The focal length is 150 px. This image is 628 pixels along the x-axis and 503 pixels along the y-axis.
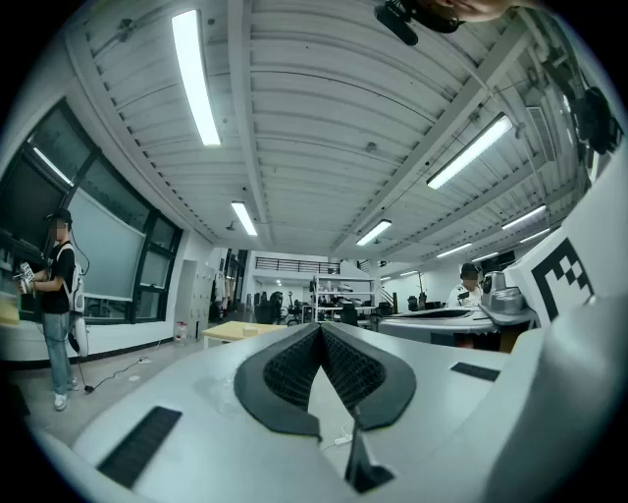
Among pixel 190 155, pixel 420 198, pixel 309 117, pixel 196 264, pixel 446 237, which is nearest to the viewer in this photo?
pixel 309 117

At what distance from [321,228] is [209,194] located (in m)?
2.440

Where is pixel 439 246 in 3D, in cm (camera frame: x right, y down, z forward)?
(397.9, -15.8, 406.3)

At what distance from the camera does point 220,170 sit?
177.4 cm

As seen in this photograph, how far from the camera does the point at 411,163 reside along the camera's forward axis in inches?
58.15

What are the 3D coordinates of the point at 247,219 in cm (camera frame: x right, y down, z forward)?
(-120.3, -54.4, 240.9)

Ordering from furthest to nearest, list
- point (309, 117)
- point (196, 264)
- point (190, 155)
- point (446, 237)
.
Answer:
point (446, 237)
point (196, 264)
point (190, 155)
point (309, 117)

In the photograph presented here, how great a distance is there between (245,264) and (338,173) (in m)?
5.585

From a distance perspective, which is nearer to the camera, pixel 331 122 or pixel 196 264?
pixel 331 122

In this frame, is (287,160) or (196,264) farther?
(196,264)

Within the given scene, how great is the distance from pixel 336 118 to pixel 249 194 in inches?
70.60

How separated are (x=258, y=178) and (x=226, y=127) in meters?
0.769

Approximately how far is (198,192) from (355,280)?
4.387 metres

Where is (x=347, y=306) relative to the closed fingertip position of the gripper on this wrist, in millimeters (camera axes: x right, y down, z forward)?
(730, 1278, 3315)

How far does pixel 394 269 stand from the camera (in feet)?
20.366

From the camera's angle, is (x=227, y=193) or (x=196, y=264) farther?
(x=196, y=264)

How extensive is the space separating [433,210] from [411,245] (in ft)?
6.318

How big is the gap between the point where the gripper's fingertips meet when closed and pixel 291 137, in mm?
1858

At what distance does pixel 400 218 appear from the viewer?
284.6cm

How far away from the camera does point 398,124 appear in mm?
1141

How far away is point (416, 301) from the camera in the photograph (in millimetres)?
6079

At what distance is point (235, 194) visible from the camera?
2295 mm

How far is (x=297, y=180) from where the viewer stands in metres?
2.055

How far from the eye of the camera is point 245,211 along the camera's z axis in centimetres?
218.6

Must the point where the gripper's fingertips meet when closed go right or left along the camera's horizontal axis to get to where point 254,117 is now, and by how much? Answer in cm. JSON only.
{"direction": "left", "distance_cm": 64.4}

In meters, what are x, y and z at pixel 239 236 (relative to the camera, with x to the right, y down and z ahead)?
(-2.264, -0.429, 4.054)

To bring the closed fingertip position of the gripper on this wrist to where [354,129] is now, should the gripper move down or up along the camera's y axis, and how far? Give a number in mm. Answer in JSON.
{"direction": "up", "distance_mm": 1334}
